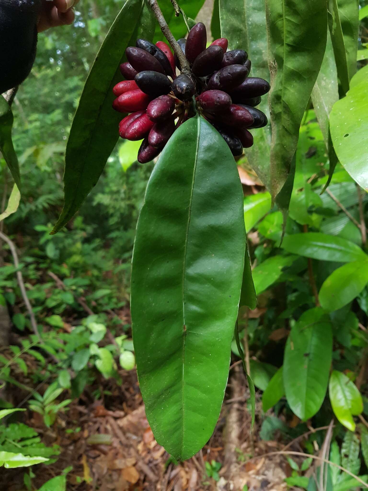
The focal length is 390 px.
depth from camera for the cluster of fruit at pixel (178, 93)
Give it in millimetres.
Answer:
256 mm
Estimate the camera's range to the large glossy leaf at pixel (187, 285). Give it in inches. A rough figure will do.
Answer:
10 in
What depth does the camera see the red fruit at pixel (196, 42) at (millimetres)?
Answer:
279 mm
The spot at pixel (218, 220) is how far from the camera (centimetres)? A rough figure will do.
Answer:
26 cm
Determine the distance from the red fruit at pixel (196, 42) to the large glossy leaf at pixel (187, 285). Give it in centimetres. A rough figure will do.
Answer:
17 cm
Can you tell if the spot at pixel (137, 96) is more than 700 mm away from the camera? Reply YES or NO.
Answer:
NO
